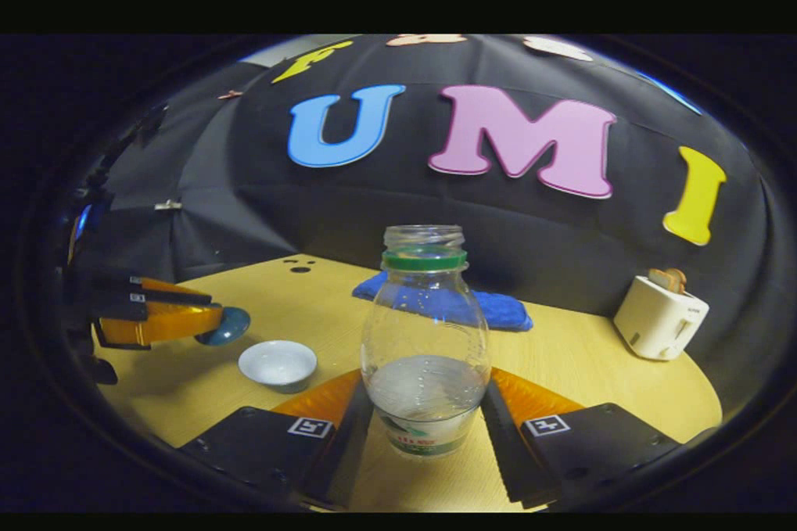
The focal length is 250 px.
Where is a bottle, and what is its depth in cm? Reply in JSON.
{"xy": [425, 337], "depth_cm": 9.3}
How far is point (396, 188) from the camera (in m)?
0.514
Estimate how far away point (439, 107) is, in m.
0.390
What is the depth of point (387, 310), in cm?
9.7
